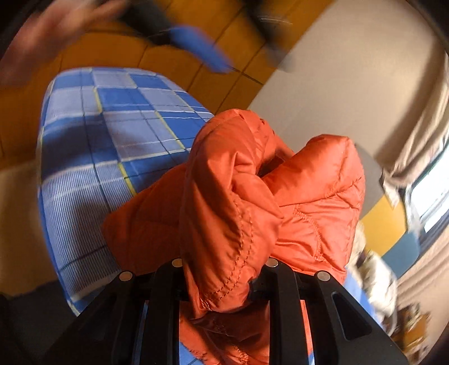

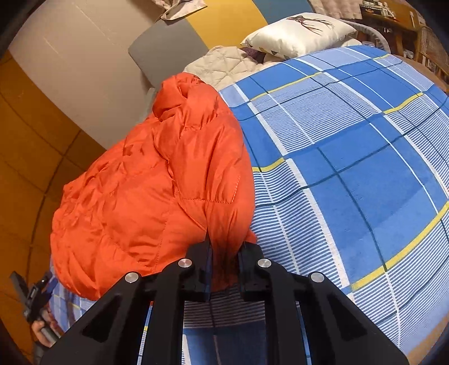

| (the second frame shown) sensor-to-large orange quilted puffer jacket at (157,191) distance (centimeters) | 13.2 |
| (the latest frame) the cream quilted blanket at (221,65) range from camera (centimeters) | 64.3 |
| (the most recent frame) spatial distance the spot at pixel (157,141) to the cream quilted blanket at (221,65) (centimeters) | 70.1 |
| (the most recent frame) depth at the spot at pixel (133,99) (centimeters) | 114.1 |
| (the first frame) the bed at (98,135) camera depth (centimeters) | 26.1 |
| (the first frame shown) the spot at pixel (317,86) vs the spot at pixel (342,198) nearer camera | spot at pixel (342,198) |
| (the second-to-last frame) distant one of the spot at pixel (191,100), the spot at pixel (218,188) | spot at pixel (191,100) |
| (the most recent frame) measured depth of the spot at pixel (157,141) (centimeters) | 16.1 |
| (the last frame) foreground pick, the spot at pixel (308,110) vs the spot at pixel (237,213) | spot at pixel (237,213) |
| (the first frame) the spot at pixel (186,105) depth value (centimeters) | 54.1 |
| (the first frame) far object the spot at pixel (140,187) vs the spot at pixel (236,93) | spot at pixel (236,93) |
